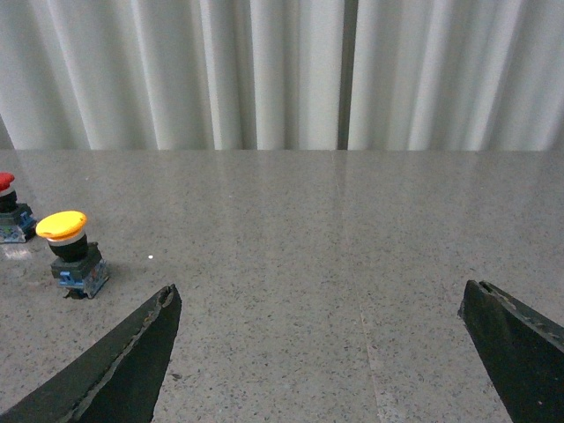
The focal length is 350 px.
Tell me the sideways distance I'd have to cover to line up with the red button at (6,178). Left: 309 millimetres.
The red button at (6,178) is how far from the camera? 378 millimetres.
Tell me the distance from the viewpoint to the yellow cap at (59,226). 283 millimetres.
How far should you strafe to line up with the yellow cap at (59,226)? Left: 190 millimetres.
